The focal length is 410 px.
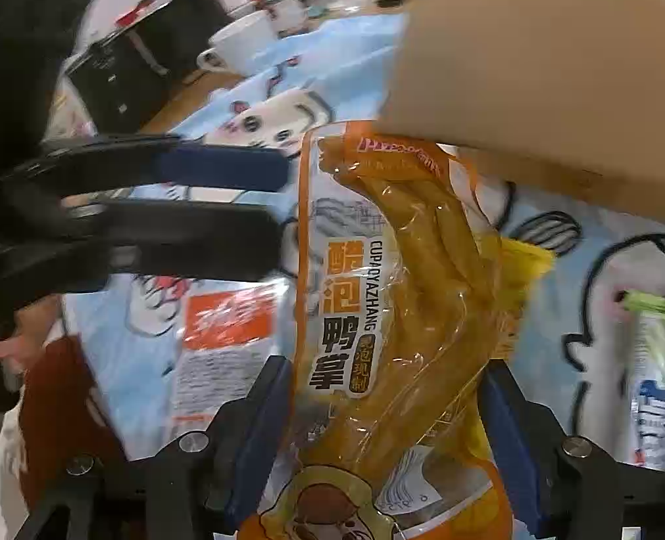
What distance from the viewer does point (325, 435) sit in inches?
4.14

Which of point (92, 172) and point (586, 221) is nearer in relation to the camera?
point (92, 172)

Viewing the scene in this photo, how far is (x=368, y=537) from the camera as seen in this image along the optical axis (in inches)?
3.75

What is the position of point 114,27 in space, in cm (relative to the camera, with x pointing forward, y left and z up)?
(134.6, 98.7, 103.6)

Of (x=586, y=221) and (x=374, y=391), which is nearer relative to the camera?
(x=374, y=391)

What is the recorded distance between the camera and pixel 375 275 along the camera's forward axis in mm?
114

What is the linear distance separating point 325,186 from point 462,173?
1.70 inches

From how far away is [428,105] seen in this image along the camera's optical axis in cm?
11.9

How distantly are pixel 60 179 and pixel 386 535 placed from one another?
0.558 feet

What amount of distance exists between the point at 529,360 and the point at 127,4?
1.951m

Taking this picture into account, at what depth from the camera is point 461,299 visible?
4.22 inches

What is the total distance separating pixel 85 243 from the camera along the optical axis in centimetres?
8.2

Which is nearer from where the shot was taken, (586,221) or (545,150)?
(545,150)

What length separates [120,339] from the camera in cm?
24.3

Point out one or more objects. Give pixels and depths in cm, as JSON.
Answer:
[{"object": "open cardboard box", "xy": [580, 80], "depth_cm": 8.7}]

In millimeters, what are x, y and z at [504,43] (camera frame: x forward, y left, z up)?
(100, -50, 69)

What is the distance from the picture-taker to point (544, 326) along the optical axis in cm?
14.6

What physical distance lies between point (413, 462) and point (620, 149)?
0.102 meters
